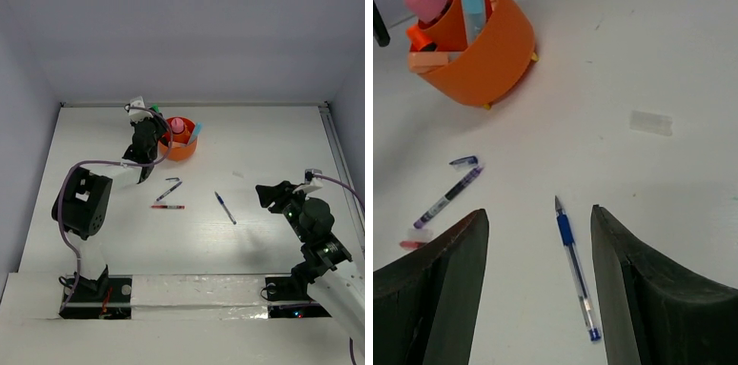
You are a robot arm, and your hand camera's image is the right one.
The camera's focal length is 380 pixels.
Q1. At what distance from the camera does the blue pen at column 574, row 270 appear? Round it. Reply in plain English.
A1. Measured from the camera, the blue pen at column 574, row 270 is 33 cm away.

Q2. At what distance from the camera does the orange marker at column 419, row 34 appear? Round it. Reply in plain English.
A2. Measured from the camera, the orange marker at column 419, row 34 is 43 cm away.

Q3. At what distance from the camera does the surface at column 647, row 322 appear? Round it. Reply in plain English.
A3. Measured from the camera, the surface at column 647, row 322 is 6 cm away.

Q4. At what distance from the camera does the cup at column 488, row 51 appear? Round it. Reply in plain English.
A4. Measured from the camera, the cup at column 488, row 51 is 41 cm away.

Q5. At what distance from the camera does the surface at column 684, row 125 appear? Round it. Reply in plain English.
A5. Measured from the camera, the surface at column 684, row 125 is 33 cm away.

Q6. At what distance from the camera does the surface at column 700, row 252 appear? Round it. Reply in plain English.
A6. Measured from the camera, the surface at column 700, row 252 is 29 cm away.

